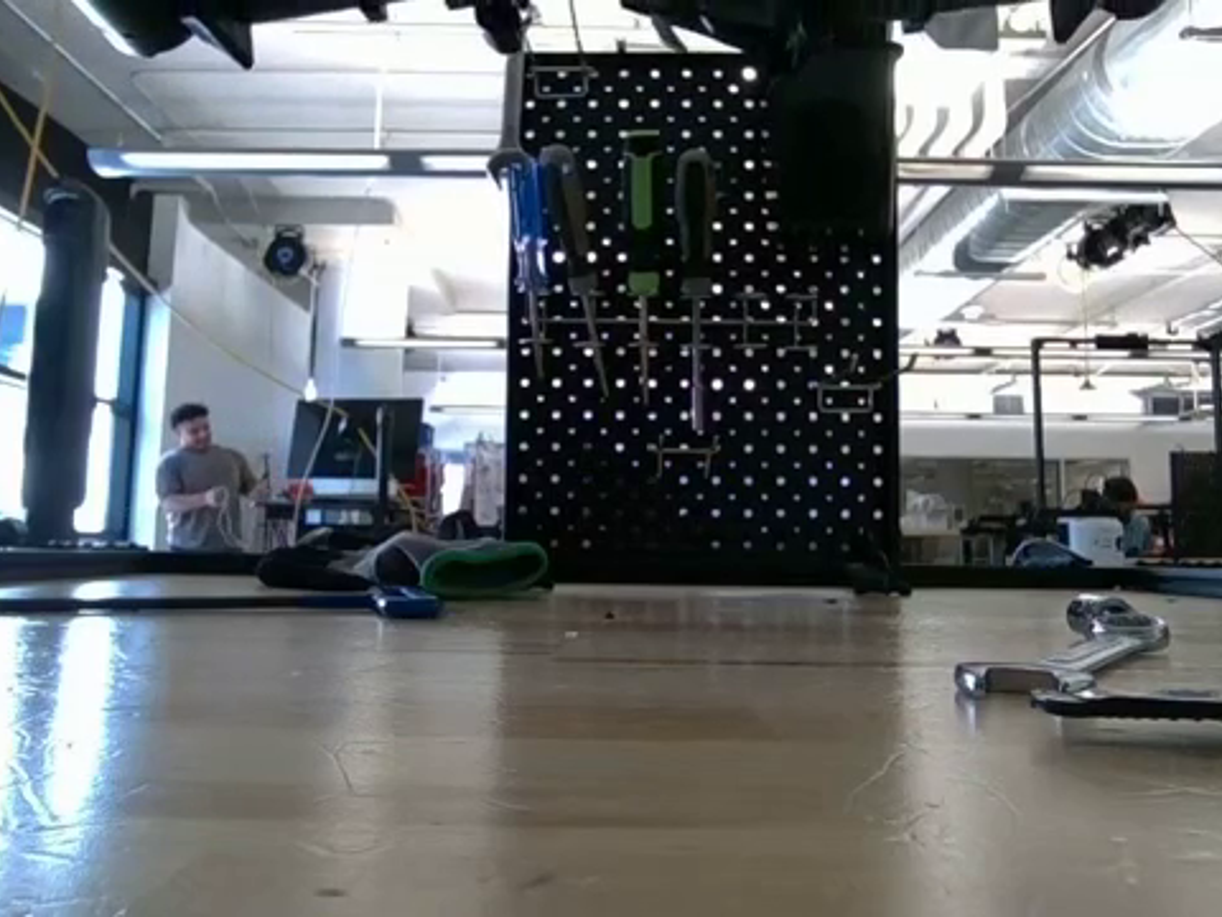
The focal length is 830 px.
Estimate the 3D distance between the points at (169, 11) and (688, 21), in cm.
25.1
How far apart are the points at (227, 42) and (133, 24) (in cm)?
5.0
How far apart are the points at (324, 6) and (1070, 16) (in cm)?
35.0
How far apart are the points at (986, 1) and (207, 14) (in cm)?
36.0
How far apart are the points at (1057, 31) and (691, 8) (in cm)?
17.2
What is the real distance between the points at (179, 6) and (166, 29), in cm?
1.3
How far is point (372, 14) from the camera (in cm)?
42.0
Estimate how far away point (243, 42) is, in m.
0.404
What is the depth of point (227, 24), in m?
0.391
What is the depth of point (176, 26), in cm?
41.1
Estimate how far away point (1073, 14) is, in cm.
37.4
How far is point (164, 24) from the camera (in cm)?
40.6
